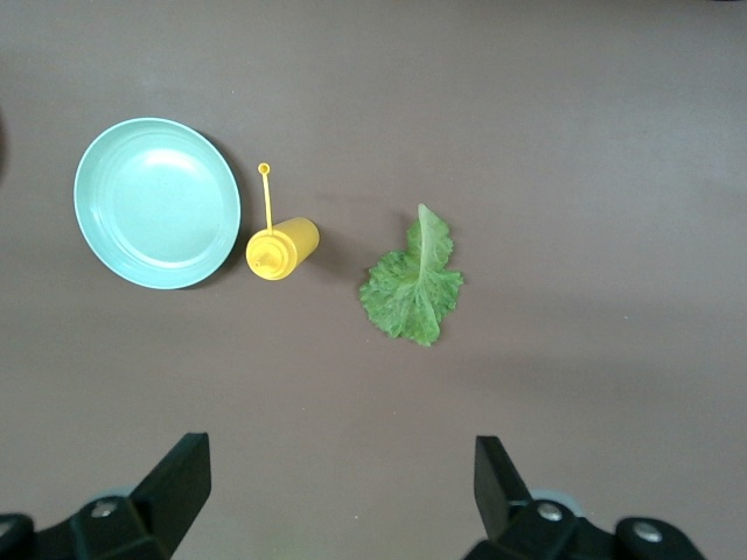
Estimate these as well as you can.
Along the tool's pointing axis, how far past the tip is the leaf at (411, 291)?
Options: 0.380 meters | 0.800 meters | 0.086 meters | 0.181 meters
0.380 meters
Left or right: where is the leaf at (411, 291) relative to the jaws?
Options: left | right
right
